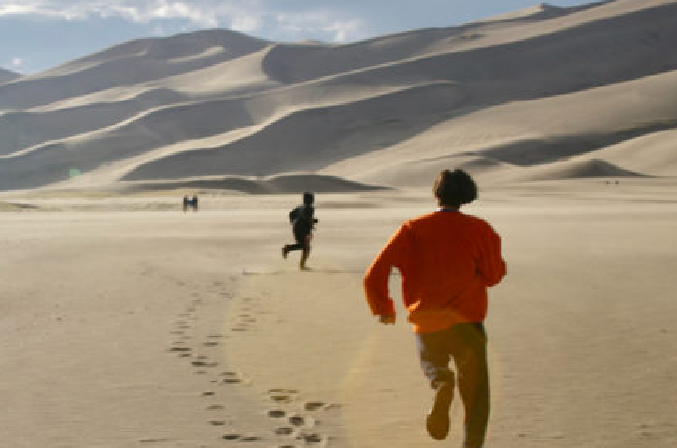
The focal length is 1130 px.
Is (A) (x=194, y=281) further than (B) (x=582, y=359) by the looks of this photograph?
Yes

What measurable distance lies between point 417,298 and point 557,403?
299cm

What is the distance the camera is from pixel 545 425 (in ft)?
27.0

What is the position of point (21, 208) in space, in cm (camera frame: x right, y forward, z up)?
(-1821, 6348, 90)

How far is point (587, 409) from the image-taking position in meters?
8.75

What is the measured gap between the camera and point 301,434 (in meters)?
7.71

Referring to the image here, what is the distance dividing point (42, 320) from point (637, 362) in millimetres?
6611

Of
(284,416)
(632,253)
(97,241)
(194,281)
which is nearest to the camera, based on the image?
(284,416)

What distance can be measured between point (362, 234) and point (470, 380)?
26.5 metres

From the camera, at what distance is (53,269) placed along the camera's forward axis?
19.9 metres

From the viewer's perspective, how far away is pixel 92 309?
14208 mm

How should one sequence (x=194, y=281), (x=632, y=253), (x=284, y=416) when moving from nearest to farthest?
(x=284, y=416) → (x=194, y=281) → (x=632, y=253)

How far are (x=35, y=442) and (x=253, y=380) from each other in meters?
2.75

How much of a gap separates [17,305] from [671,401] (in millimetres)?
8714

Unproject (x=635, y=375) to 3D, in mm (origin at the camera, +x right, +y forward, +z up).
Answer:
(2476, 10123, -1286)

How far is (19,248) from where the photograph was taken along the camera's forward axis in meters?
24.8

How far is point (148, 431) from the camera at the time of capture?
762 centimetres

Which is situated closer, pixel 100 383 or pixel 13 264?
pixel 100 383

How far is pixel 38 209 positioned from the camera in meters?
62.2

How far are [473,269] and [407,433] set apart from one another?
6.66 feet

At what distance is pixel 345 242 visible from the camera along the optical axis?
95.8ft

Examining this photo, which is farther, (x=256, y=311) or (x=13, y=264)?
(x=13, y=264)

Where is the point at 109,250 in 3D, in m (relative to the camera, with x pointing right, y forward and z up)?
(-4.98, 24.37, -0.58)
